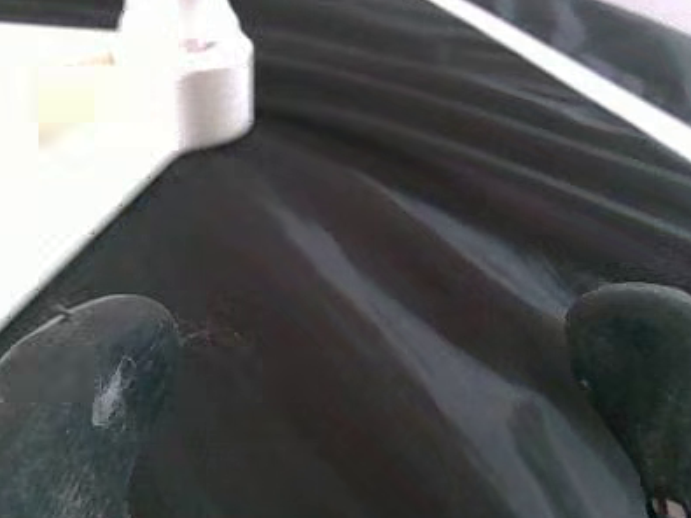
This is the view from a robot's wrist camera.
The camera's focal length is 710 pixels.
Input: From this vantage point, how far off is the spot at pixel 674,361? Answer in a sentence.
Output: The camera sees the spot at pixel 674,361 at a depth of 3.1 in.
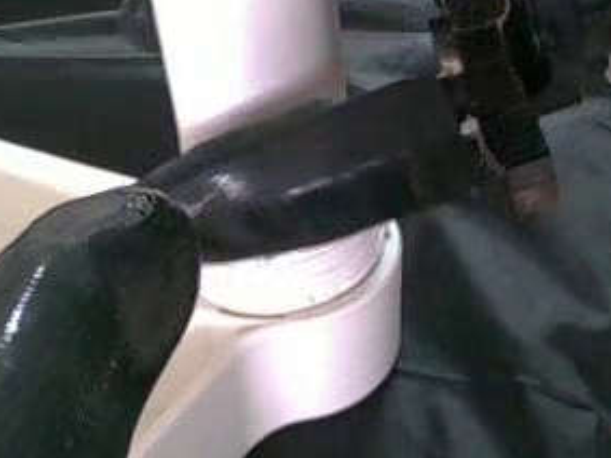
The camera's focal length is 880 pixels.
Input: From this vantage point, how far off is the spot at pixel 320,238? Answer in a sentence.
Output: The camera sees the spot at pixel 320,238 at a depth of 6.7 in.
